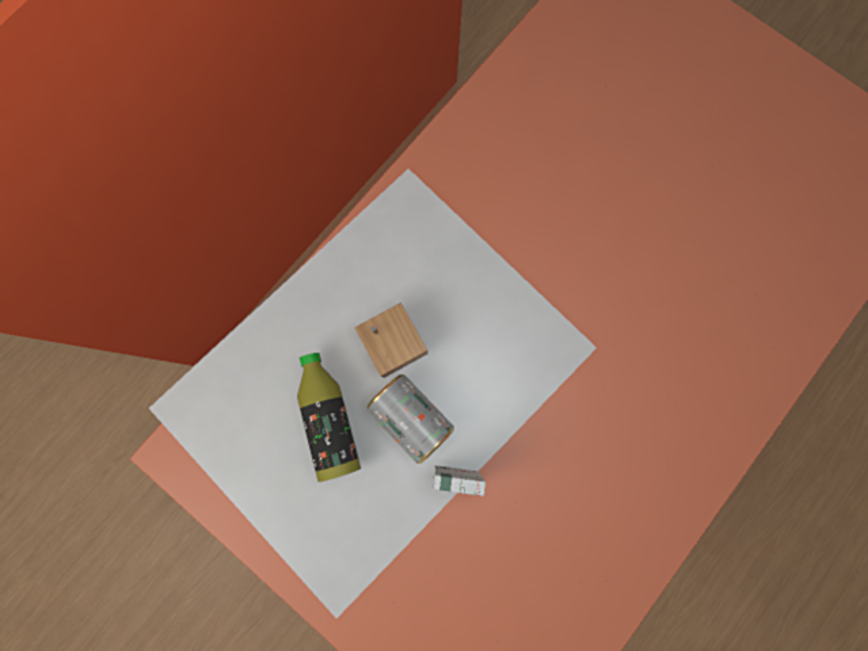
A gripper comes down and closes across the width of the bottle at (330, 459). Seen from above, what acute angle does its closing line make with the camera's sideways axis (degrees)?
17°
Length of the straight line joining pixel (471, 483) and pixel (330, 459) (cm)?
19.5 cm
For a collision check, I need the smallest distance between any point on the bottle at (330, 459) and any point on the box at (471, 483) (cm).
10.3 cm
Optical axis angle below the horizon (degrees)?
81°
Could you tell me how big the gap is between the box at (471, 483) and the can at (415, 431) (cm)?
1.9 cm
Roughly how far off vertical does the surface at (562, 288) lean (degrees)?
90°
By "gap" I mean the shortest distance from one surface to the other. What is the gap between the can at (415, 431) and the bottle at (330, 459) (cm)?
3.0 cm
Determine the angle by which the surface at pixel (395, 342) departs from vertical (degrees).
90°
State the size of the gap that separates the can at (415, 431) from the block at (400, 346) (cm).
1.0 cm
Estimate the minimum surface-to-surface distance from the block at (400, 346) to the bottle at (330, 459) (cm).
6.0 cm
